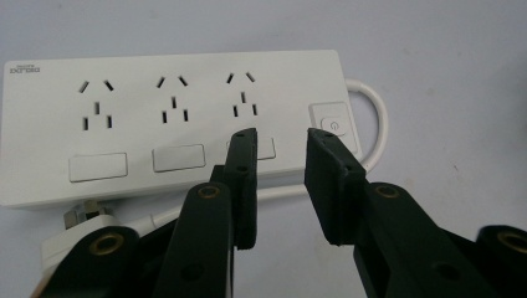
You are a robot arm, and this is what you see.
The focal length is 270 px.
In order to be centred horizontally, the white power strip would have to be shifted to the right.
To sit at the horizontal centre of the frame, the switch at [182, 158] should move right.
